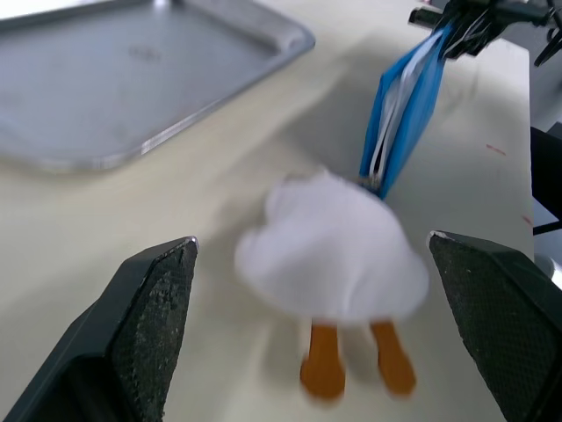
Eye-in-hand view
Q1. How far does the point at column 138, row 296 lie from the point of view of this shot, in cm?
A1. 6.4 centimeters

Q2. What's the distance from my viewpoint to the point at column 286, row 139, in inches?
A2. 9.9 inches

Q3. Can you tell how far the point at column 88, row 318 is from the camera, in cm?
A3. 6.1 centimeters

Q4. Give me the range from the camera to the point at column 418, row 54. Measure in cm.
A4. 20.7 centimeters

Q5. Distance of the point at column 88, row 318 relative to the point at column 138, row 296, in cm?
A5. 0.9 centimeters

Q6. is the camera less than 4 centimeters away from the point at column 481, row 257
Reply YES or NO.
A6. NO

